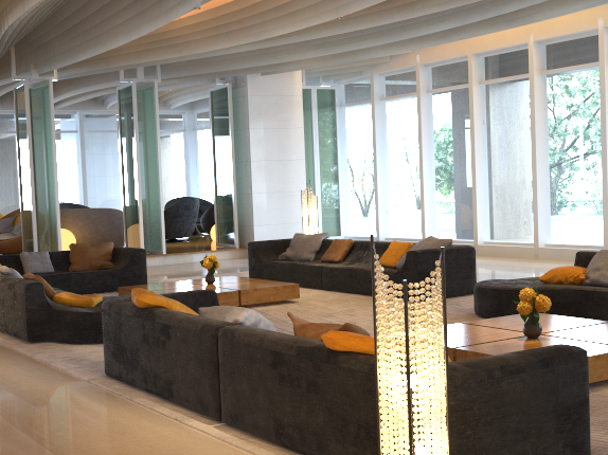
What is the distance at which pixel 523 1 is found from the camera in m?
12.1

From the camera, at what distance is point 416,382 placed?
317cm

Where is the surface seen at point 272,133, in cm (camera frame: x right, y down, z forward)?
(-61, -182, 1824)

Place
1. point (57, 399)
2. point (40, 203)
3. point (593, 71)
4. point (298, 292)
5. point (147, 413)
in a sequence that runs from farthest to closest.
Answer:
point (40, 203) → point (593, 71) → point (298, 292) → point (57, 399) → point (147, 413)

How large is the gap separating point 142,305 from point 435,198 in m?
11.9

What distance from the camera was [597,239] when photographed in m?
14.6

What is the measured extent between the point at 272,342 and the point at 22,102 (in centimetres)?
1257

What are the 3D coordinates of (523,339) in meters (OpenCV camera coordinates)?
(1.54, 0.78, 6.66)

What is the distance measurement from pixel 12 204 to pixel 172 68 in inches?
306

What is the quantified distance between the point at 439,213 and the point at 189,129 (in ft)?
32.9

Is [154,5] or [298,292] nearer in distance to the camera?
[298,292]

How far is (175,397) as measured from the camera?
589 cm

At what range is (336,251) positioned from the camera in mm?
12661

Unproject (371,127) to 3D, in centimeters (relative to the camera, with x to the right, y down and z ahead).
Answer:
(135, -203, 1914)

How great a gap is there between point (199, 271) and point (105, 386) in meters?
9.17

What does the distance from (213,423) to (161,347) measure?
79cm

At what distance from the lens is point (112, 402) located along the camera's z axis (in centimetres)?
613

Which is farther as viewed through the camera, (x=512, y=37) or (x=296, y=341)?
(x=512, y=37)

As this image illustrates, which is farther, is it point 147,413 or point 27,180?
point 27,180

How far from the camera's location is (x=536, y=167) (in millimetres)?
15282

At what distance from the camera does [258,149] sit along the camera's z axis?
59.3 ft

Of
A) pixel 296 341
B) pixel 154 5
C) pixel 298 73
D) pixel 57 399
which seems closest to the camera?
pixel 296 341

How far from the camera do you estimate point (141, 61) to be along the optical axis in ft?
50.4
